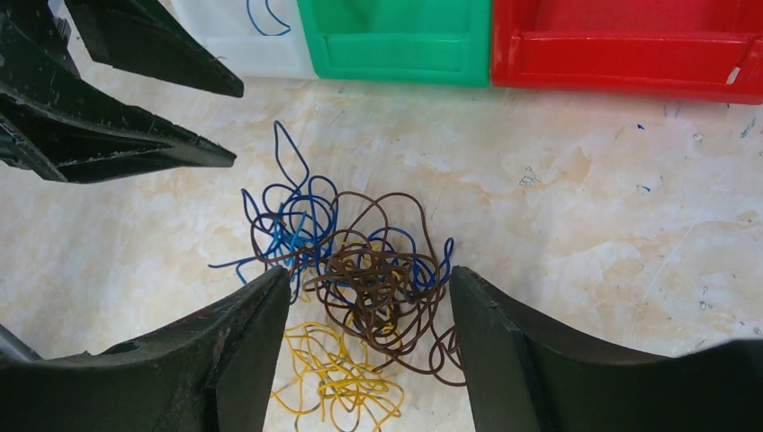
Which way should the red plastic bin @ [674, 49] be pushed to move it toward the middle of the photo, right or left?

left

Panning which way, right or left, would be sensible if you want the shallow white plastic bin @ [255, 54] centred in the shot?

left

